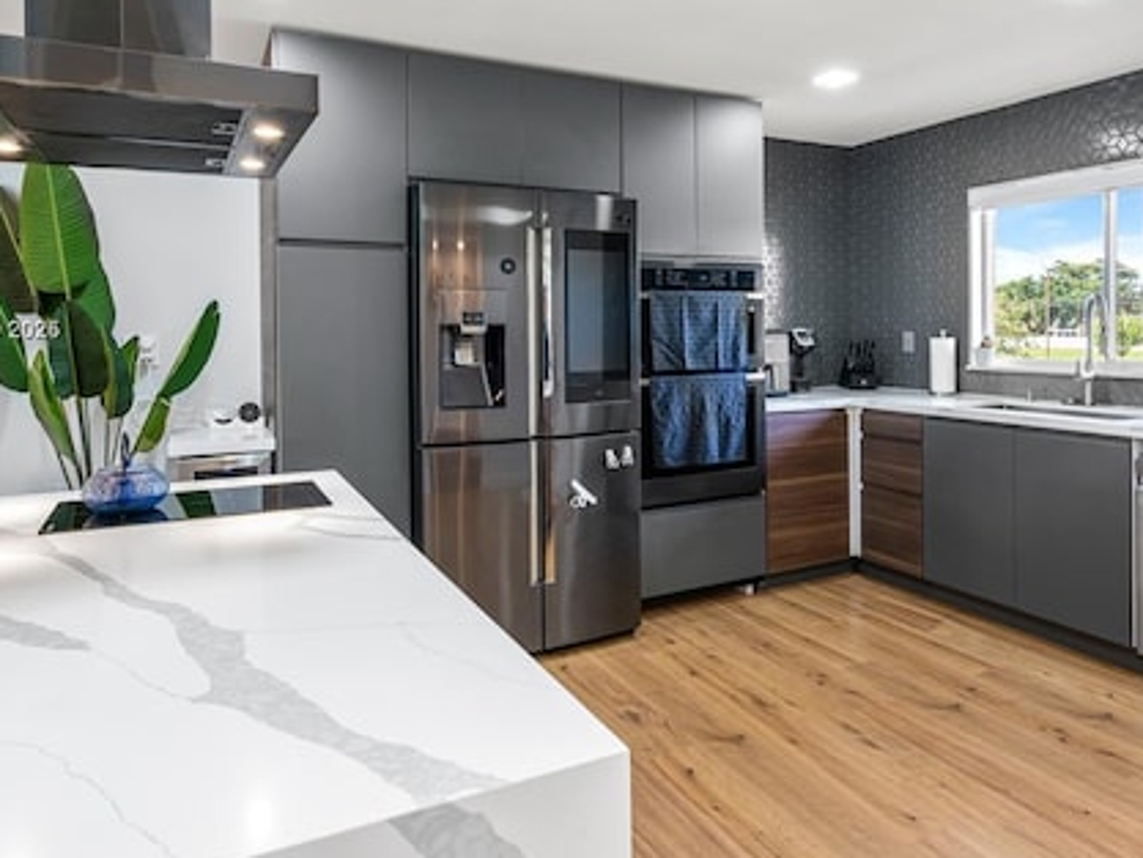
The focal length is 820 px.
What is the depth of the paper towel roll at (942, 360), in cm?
427.7
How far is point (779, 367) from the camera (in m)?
4.54
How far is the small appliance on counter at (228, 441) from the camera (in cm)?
293.2
